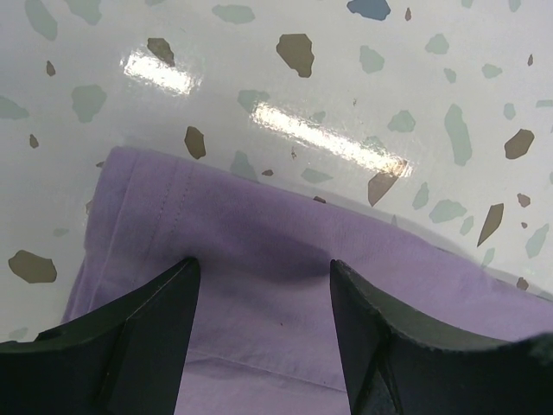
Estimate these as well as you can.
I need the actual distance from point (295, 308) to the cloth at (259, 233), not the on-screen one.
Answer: 4.6 cm
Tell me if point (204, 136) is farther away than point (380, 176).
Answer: no
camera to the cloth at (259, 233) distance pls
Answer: 15.7 cm
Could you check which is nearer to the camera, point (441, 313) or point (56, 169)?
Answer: point (56, 169)
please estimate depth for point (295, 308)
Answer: 17.3 cm
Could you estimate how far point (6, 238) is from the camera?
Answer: 14.0 cm
